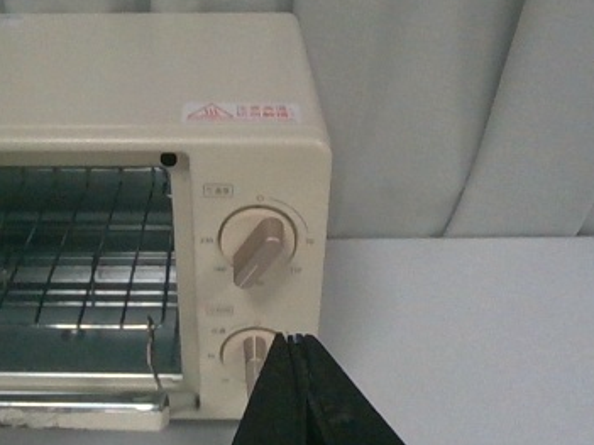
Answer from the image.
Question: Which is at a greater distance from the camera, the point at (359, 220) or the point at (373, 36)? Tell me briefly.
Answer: The point at (359, 220) sits farther back.

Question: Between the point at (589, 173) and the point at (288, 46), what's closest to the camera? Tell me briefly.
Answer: The point at (288, 46) is closer to the camera.

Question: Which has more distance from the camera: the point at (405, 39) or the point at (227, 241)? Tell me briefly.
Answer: The point at (405, 39) is the more distant one.

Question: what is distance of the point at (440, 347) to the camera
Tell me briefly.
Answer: I'd say 0.498 metres.

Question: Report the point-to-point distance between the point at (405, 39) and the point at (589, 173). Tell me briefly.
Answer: That's roughly 0.195 metres.

